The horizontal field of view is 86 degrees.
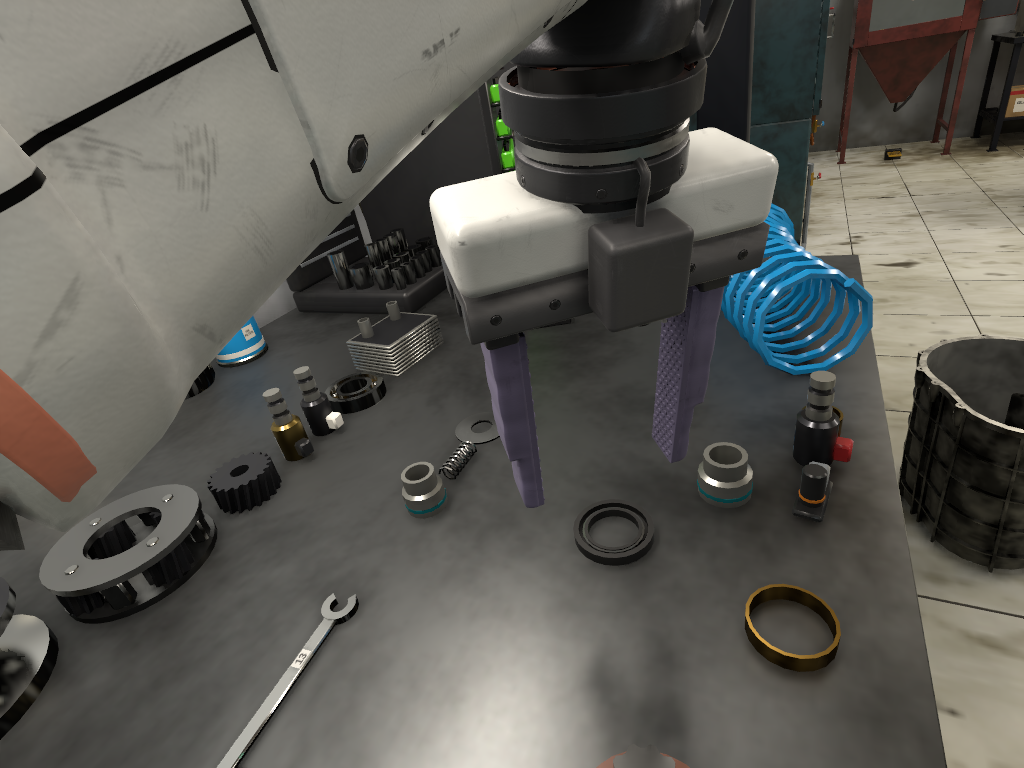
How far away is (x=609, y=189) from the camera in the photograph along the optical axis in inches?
7.14

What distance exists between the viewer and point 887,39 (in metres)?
4.37

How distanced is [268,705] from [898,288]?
315.4 cm

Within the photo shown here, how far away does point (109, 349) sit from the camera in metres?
0.04

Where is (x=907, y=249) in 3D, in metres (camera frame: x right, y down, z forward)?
(2.204, -0.750, 3.039)

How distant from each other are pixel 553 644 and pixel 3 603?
14.86 inches

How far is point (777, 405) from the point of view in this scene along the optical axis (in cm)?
51.7

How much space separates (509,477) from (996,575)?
1.46 meters

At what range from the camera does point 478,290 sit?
7.79 inches

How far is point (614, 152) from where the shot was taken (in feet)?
0.57

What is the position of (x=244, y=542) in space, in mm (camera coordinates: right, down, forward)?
(-235, 139, 479)

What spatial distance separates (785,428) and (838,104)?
6221mm

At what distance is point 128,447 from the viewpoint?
0.04m

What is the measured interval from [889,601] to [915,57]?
5.84 metres

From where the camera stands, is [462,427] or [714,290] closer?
[714,290]

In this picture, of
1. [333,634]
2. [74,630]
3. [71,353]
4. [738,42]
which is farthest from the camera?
[738,42]

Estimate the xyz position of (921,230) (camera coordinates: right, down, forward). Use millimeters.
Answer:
(2436, -913, 3244)

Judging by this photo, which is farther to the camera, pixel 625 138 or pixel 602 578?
pixel 602 578

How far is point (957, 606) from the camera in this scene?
4.108 ft

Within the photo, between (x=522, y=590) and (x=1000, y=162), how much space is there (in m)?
5.58

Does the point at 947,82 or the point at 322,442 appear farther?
the point at 947,82

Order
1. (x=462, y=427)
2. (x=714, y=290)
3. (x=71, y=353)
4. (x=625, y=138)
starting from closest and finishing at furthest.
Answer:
(x=71, y=353)
(x=625, y=138)
(x=714, y=290)
(x=462, y=427)

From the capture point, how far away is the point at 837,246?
3253mm
